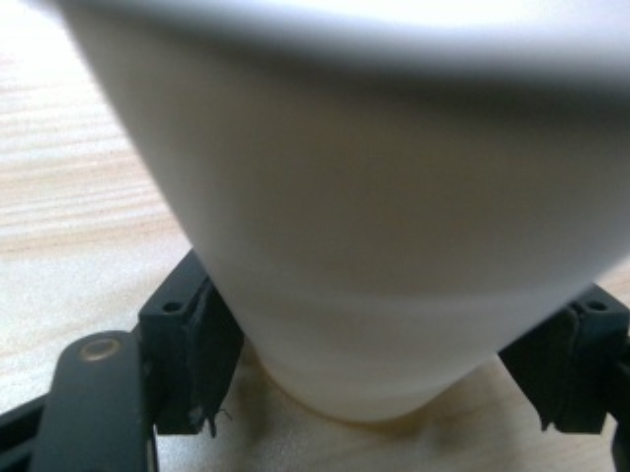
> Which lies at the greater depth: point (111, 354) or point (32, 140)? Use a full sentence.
For point (111, 354) versus point (32, 140), the deeper object is point (32, 140).
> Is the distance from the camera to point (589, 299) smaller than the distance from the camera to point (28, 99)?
Yes
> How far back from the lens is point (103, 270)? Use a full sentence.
Relative to the camera, point (103, 270) sits at a depth of 11.7 cm.
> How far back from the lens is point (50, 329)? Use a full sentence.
The camera's distance to point (50, 329) comes out to 10.6 cm.
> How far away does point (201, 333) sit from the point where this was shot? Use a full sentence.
Relative to the camera, point (201, 333) sits at a depth of 7.0 cm.
